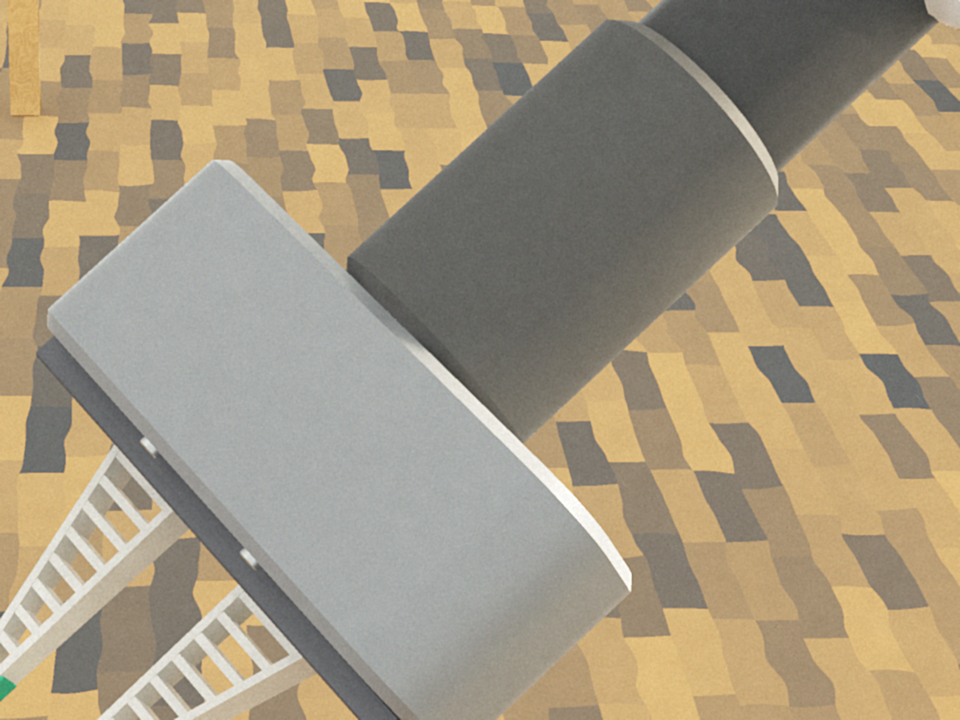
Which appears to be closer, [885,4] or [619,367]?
[885,4]

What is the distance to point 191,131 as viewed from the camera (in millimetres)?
3766

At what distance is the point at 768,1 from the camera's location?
0.47m

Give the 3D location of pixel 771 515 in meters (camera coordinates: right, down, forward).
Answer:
(0.336, 0.179, 2.761)

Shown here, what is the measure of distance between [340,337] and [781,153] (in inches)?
3.82

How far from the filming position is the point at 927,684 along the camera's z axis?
246.0 cm

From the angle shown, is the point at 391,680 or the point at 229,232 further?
the point at 229,232

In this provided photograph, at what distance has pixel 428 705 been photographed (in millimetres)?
438

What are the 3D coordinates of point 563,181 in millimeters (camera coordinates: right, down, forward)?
(16, -35, 463)

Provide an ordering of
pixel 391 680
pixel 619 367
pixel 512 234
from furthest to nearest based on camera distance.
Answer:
pixel 619 367, pixel 512 234, pixel 391 680

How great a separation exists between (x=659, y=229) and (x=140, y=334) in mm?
105

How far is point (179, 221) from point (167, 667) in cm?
9.0

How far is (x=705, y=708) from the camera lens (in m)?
2.40

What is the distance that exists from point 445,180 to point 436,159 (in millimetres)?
3255

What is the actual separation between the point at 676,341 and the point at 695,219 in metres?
2.71

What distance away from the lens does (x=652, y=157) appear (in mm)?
464

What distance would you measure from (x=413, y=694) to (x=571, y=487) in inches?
93.02

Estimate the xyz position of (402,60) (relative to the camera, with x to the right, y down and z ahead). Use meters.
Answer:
(-0.134, -0.517, 4.133)

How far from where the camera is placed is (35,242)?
131.57 inches

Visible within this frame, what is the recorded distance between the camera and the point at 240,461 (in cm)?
45.7

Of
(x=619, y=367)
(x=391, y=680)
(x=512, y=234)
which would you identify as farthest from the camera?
(x=619, y=367)

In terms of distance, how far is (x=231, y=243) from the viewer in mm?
479

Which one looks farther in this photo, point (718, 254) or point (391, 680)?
point (718, 254)
